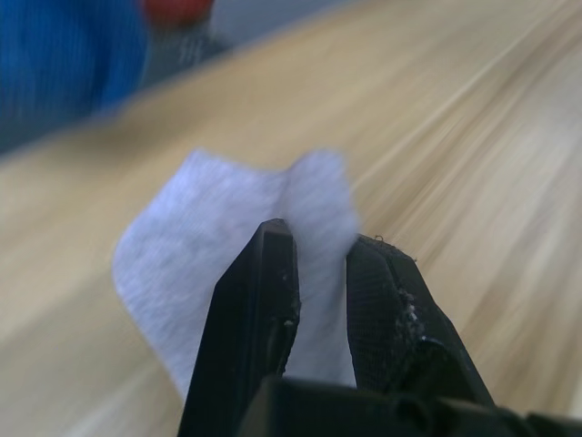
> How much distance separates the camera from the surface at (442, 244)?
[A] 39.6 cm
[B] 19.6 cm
B
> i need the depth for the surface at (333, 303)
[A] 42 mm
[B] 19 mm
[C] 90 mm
C
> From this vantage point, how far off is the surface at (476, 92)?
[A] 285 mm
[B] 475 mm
A
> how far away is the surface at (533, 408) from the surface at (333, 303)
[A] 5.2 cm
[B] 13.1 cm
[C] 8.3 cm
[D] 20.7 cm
B
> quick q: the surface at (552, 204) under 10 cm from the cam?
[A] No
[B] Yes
A
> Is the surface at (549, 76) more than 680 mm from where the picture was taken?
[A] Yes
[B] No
B
